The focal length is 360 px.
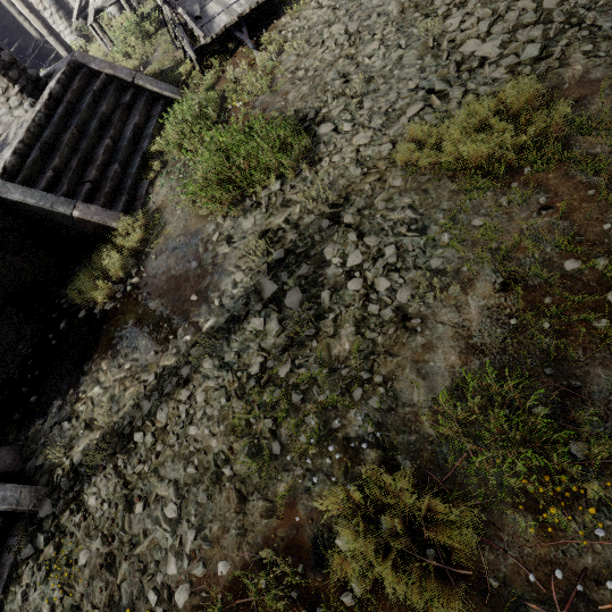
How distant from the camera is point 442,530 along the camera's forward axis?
108 inches

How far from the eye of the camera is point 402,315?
11.8ft

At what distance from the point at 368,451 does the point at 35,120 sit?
7.88 metres

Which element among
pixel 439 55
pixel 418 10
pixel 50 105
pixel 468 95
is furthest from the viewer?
pixel 50 105

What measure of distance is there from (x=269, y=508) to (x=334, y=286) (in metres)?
2.29

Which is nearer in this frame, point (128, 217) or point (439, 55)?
point (439, 55)

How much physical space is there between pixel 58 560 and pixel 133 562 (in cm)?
104

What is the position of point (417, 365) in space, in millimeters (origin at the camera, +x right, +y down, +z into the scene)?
(990, 533, 3320)

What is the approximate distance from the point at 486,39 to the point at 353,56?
2002mm

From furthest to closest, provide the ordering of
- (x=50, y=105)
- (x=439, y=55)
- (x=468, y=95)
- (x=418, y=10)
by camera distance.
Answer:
(x=50, y=105) → (x=418, y=10) → (x=439, y=55) → (x=468, y=95)

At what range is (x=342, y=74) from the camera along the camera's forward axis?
5870mm

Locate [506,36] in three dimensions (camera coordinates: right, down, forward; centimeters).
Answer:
(249, -336, 473)

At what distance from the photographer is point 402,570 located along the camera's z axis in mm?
2704

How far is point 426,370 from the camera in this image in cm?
327

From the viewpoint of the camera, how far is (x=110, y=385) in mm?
4766

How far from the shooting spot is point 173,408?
4.15 meters

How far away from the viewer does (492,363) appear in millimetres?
3117

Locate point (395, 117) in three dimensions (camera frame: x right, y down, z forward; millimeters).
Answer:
(1175, -2497, 4925)

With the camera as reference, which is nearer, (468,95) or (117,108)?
(468,95)

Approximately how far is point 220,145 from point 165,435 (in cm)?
454

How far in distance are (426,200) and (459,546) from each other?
3.23m

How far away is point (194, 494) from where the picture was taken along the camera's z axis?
11.7 feet
